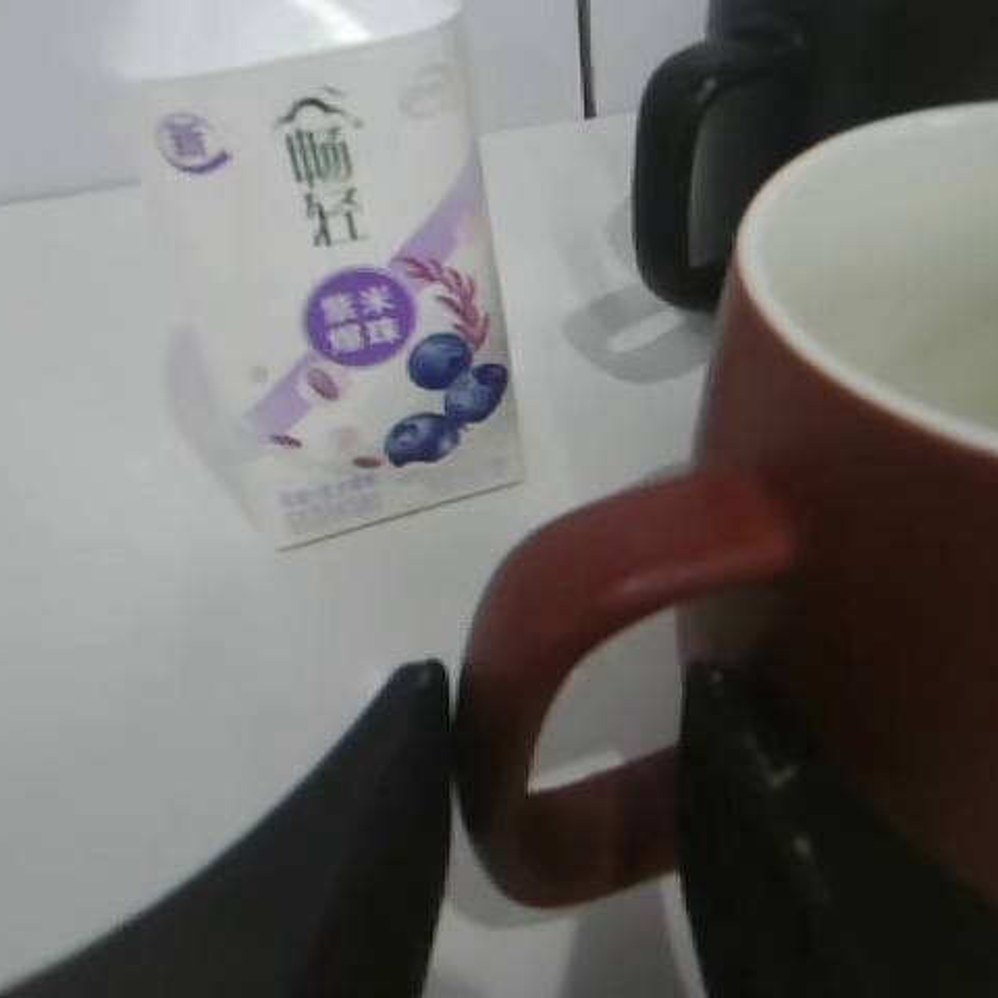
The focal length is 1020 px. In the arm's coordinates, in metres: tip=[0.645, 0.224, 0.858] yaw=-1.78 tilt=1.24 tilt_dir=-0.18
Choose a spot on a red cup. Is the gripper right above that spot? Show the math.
Red cup: pixel (957, 583)
Going straight down, the gripper lands at: (560, 732)
Offset right in the picture ≈ 0.037 m
Offset up in the picture ≈ -0.009 m (as if seen from straight overhead; perspective puts the point's pixel above the landing spot)
Picture right, in the arm's axes = (cos(yaw), sin(yaw)) = (cos(-1.78), sin(-1.78)) = (-0.208, -0.978)
Picture up, in the arm's axes = (-sin(yaw), cos(yaw)) = (0.978, -0.208)
Move = offset right · picture right + offset up · picture up = 0.037 · (-0.208, -0.978) + (-0.009) · (0.978, -0.208) = (-0.016, -0.034) m
Goal = tip + move = (0.645, 0.224) + (-0.016, -0.034) = (0.629, 0.190) m
Distance to move = √((-0.016)² + (-0.034)²) = 0.038 m
Lined up (within 0.02 m)? 0.038 ≥ 0.02, so no
